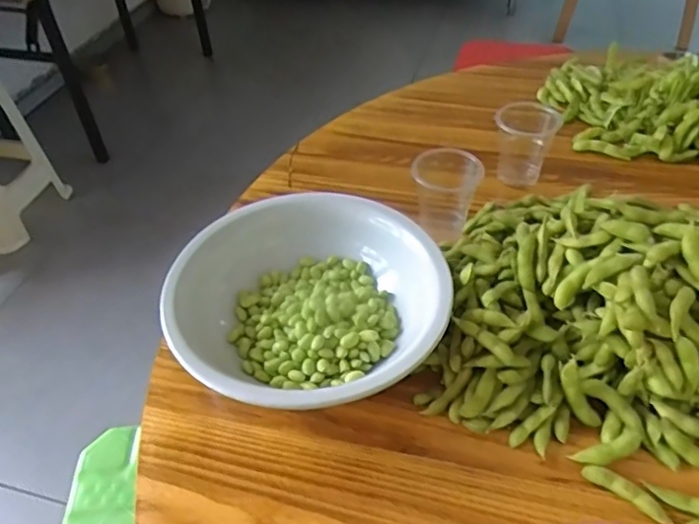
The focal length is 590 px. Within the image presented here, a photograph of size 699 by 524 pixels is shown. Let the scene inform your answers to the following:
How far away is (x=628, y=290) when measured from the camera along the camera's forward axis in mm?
413

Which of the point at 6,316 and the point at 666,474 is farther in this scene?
the point at 6,316

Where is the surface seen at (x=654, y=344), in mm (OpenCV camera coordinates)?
(213, 57, 412)

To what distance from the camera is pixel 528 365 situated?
441 mm

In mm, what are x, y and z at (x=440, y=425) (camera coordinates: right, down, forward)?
(68, 124, 444)

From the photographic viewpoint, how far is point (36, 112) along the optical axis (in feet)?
6.946

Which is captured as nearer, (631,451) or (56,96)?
(631,451)

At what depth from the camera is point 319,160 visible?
0.712 m

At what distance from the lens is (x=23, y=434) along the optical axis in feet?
4.389

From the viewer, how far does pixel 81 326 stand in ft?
4.855

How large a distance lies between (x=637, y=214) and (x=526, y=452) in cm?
20.2

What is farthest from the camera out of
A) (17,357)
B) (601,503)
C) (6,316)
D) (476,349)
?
(6,316)

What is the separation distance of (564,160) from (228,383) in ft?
1.613

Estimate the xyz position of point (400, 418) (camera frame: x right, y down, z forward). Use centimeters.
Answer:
(3.9, 11.9, 45.0)

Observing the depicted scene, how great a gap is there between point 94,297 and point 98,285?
0.078 meters

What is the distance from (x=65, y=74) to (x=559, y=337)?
219.5 centimetres

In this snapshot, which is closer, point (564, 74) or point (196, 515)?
point (196, 515)

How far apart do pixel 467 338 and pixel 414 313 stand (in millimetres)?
48

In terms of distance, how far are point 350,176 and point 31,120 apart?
182.9 cm

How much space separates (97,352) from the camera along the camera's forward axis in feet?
4.714

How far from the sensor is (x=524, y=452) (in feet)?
1.400

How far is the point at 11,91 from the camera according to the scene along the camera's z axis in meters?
1.983

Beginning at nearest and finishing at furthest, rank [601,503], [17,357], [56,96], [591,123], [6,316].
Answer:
[601,503] < [591,123] < [17,357] < [6,316] < [56,96]
